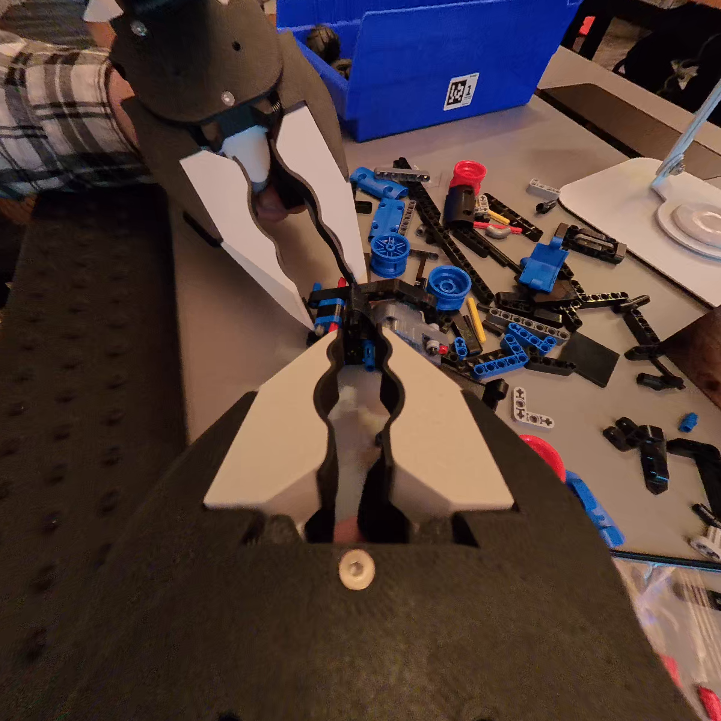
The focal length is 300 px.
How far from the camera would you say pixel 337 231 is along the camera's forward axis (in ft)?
0.533

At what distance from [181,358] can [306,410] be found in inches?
6.08

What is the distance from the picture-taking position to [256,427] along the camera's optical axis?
81 mm

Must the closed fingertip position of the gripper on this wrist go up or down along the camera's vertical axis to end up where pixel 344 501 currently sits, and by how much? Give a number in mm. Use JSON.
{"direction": "down", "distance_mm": 89}

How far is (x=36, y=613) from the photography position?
0.118 m

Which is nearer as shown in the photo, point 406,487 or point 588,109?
point 406,487

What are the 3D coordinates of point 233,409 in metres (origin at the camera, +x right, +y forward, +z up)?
(-0.037, 0.087, -0.014)

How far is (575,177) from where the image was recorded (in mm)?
328

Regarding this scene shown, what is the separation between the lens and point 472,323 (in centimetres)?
22.1

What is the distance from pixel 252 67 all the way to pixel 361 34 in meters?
0.196

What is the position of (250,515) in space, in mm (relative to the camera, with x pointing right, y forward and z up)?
(-22, 61, -31)

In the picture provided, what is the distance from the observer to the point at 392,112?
0.338m

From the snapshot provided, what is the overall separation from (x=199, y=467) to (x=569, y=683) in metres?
0.073

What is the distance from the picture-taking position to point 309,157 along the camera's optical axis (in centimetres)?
15.7

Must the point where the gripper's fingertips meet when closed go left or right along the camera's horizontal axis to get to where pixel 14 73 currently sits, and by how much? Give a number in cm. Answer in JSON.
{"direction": "left", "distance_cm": 23.5}

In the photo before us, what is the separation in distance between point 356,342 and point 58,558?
0.515 feet

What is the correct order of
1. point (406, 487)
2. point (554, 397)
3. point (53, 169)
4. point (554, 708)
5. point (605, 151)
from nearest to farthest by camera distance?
point (554, 708) < point (406, 487) < point (554, 397) < point (53, 169) < point (605, 151)

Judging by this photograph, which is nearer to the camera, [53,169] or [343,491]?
[343,491]

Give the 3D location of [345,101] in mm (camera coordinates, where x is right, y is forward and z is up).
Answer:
(-15, 306, 262)

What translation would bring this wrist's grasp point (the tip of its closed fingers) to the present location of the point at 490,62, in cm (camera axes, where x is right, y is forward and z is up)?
(14.7, 18.9, 32.2)

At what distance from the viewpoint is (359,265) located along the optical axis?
0.168 metres

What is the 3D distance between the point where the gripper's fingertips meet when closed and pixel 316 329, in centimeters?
2.7

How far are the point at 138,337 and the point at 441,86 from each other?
40.0cm

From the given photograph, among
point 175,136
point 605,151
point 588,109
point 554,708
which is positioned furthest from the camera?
point 588,109

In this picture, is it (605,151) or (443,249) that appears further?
(605,151)

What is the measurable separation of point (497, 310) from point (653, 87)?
7.641ft

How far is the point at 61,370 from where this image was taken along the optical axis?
0.171 metres
